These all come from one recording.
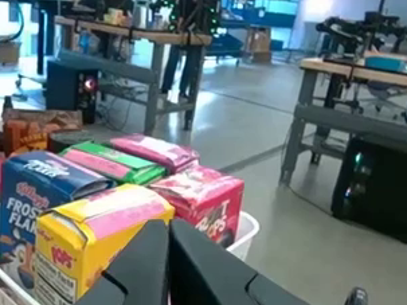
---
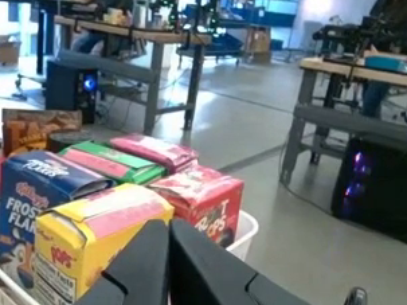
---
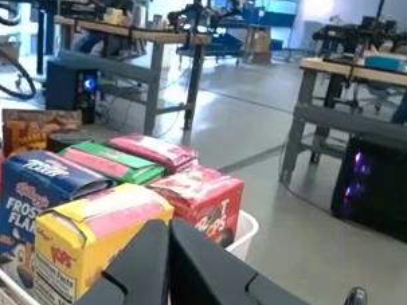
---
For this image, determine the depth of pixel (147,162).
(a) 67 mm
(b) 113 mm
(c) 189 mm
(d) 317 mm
d
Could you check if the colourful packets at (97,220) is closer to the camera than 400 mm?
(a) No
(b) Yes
b
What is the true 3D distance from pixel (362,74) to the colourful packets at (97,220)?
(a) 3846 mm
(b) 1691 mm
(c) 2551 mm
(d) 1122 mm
b
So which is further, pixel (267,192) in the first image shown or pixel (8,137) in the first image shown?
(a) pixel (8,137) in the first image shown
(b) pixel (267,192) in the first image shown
b
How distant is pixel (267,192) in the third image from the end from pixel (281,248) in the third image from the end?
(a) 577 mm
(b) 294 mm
a
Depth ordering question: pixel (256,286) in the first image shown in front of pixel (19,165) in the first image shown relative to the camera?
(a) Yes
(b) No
a
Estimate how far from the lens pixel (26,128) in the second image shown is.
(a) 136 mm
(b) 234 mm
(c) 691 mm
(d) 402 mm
d
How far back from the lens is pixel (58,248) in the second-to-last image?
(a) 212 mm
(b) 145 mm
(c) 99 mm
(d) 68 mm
a
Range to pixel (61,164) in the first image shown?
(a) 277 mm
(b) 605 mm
a
